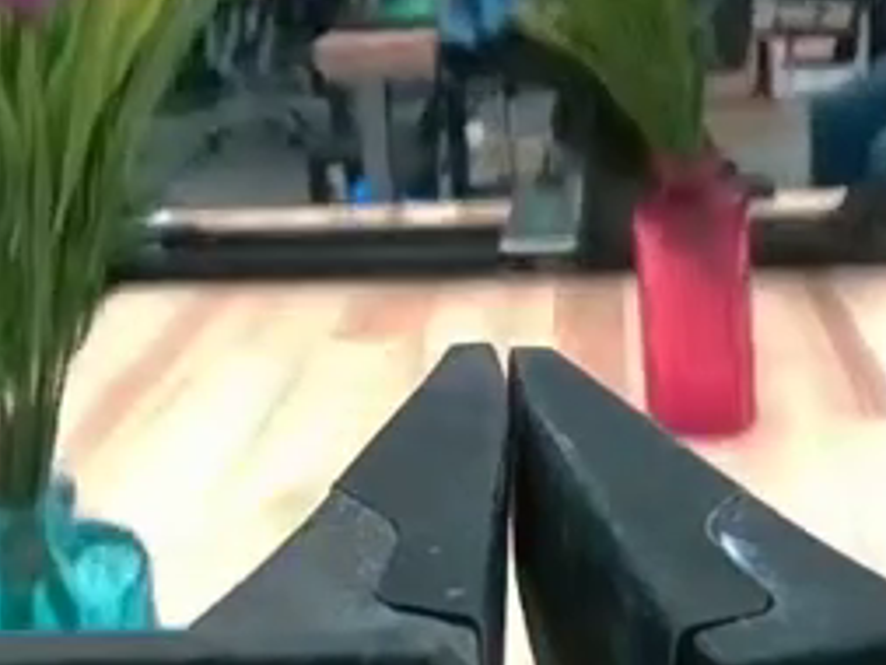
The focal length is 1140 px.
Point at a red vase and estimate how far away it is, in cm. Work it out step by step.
Position in the image: (691, 215)
Edges: (640, 302), (748, 298)
Apparent size = √((748 − 640)² + (302 − 298)²) = 108 px
Actual size ≈ 4.9 cm
Distance from the camera = focal length × actual size / apparent size = 1140 × 4.9 / 108 = 51.7 cm
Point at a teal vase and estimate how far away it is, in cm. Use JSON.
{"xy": [47, 575], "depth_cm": 28.0}
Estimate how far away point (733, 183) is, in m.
0.515
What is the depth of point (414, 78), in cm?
207.7
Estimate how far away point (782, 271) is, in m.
0.742
